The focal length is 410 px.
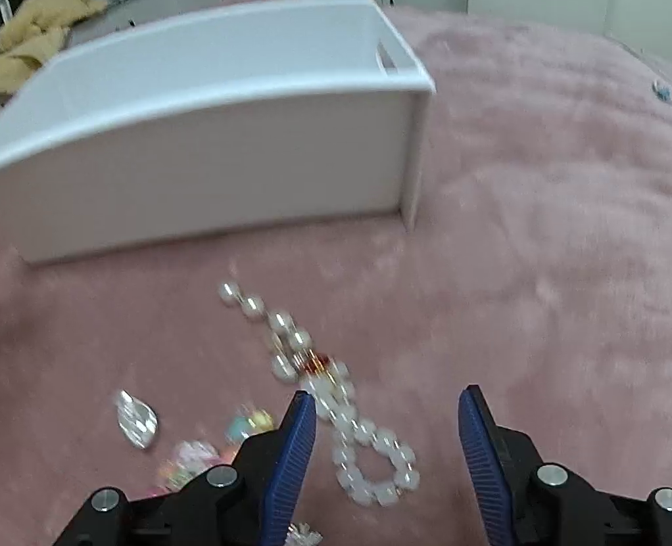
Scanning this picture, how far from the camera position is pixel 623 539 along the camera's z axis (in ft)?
0.167

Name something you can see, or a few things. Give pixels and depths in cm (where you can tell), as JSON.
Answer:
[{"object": "white box", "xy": [205, 154], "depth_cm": 19.6}, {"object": "bead bracelet", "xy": [373, 449]}]

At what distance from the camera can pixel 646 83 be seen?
1.074ft

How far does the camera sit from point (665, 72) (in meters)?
0.361

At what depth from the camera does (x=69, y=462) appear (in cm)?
16.2

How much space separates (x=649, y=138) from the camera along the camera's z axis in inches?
10.32

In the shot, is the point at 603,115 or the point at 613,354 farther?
the point at 603,115

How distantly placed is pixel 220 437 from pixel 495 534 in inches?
5.34

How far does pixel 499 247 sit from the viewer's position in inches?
8.60

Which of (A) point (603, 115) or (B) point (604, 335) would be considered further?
(A) point (603, 115)

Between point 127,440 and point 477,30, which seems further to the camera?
point 477,30

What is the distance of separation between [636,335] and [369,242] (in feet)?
0.524

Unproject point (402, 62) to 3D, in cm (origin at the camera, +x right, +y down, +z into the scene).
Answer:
(3.5, -12.5, 21.2)

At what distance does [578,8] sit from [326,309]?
3.670 ft

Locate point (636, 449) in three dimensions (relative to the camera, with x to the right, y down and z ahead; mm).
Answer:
(132, 78, 130)

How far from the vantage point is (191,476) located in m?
0.155

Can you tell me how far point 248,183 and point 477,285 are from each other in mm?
137

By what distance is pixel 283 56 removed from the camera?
306mm
